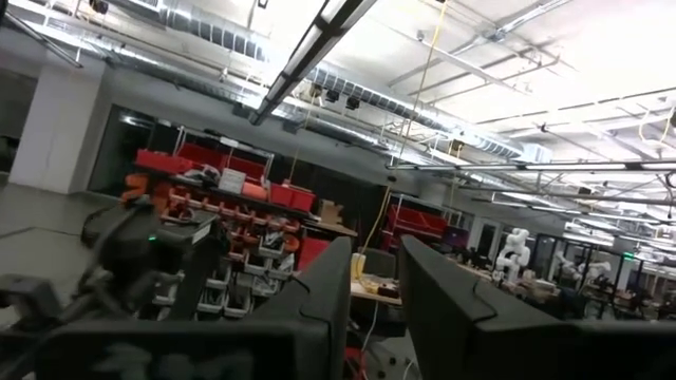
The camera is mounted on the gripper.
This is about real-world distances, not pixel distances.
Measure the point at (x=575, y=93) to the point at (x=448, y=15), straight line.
171 centimetres

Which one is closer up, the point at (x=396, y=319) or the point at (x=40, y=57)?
The point at (x=396, y=319)

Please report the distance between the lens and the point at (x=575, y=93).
346 centimetres

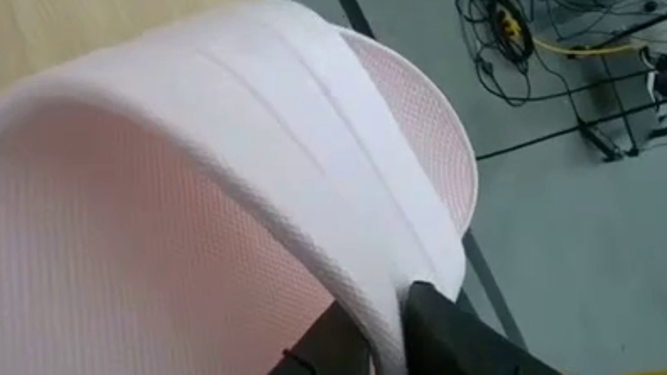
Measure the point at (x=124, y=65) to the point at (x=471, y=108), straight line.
193 centimetres

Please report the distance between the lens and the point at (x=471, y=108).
193 centimetres

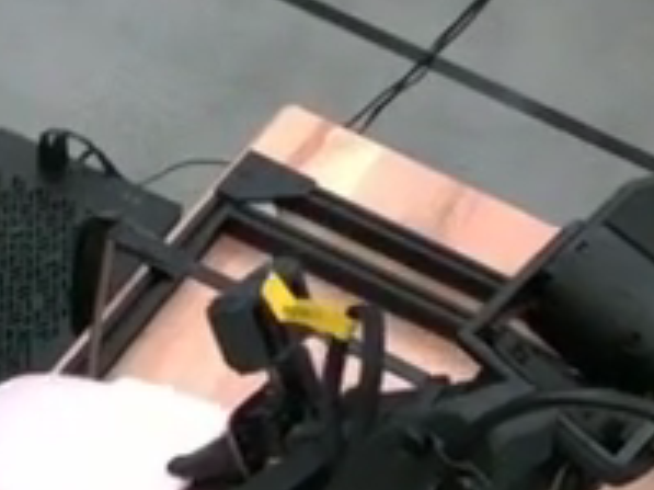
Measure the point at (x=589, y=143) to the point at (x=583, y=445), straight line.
232 centimetres

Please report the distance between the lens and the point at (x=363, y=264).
81 centimetres

